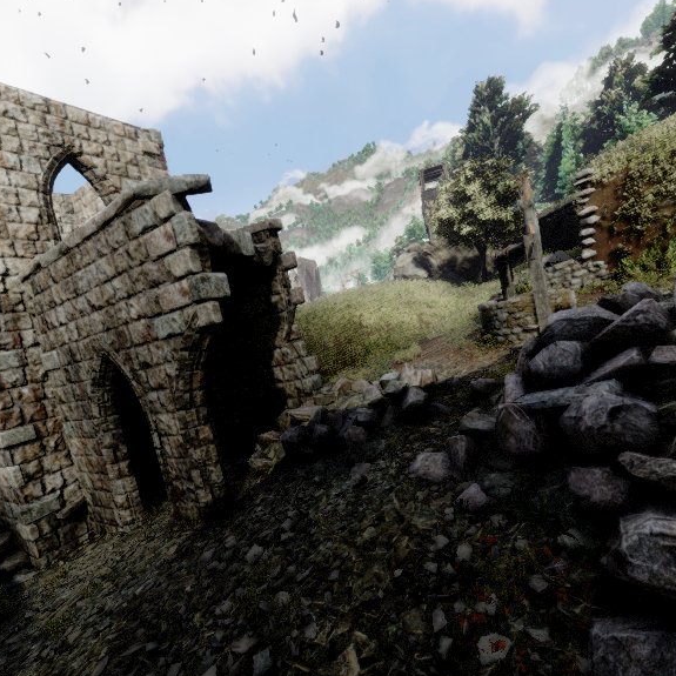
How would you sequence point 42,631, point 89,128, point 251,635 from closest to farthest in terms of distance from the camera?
1. point 251,635
2. point 42,631
3. point 89,128

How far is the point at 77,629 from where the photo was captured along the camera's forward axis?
472 centimetres

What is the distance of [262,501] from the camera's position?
612 cm

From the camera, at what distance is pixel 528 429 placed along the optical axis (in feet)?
13.2

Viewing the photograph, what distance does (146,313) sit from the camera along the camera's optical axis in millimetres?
6114

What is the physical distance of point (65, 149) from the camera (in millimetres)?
9721

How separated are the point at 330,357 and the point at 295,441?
8.79 m

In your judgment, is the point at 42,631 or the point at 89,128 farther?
the point at 89,128

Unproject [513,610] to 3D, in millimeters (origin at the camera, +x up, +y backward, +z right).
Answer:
(-2005, -2728, 1284)

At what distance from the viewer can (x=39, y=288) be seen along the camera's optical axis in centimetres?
809

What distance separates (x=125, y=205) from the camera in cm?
599

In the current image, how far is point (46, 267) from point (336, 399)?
21.9 feet

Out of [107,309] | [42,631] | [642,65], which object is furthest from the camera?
[642,65]

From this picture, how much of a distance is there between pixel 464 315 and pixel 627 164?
613 centimetres

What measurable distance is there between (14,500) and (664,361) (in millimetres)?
11616

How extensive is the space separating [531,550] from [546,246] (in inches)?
1021

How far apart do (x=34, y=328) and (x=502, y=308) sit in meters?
10.7

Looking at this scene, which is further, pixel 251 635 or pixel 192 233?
pixel 192 233

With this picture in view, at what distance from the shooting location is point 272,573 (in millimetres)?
4149

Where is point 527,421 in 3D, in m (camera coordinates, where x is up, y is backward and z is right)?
(-0.90, -4.06, 2.03)

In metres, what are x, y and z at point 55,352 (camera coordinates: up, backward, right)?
(-0.33, -8.19, -6.28)

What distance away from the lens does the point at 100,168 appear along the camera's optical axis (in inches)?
413

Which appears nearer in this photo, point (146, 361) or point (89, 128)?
point (146, 361)
